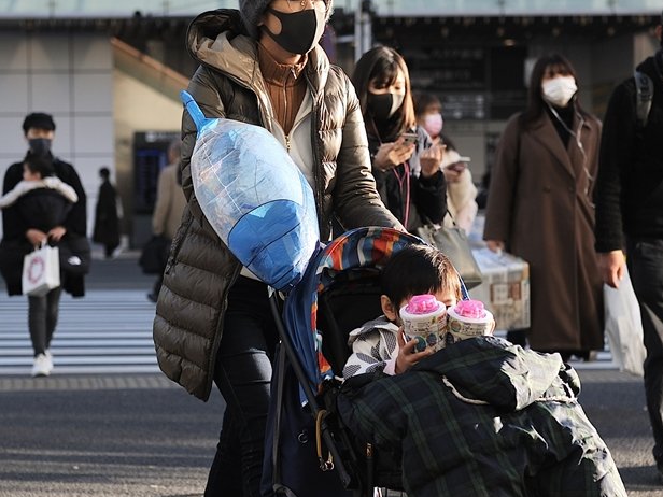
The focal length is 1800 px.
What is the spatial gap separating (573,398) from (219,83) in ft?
4.73

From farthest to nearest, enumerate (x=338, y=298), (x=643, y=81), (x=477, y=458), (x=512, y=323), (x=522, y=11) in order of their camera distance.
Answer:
(x=522, y=11) > (x=512, y=323) > (x=643, y=81) > (x=338, y=298) > (x=477, y=458)

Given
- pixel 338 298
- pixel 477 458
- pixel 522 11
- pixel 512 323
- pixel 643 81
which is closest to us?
pixel 477 458

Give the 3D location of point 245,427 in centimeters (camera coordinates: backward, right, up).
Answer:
(-483, -23, -48)

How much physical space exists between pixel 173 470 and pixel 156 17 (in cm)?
2706

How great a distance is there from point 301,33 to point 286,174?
1.53 ft

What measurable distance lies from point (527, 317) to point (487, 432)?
562cm

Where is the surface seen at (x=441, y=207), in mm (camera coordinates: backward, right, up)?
(-7928, 480, 180)

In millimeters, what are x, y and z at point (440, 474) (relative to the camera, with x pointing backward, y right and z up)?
(-3911, 236, -491)

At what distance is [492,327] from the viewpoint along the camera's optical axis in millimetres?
4174

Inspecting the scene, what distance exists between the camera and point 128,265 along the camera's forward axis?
30735mm

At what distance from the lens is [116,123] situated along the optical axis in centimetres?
3676

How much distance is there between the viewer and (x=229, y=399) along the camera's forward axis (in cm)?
488

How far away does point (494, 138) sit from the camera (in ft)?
133

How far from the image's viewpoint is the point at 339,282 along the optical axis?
179 inches

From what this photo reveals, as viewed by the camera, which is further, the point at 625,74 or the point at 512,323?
the point at 625,74

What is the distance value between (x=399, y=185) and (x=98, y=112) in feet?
96.1

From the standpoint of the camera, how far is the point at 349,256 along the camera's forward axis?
448cm

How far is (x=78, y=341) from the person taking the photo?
15932mm

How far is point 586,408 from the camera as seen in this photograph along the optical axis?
34.8 feet

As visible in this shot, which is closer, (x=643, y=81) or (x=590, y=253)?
(x=643, y=81)

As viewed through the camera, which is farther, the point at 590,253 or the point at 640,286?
the point at 590,253

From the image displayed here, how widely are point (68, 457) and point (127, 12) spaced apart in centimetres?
2687
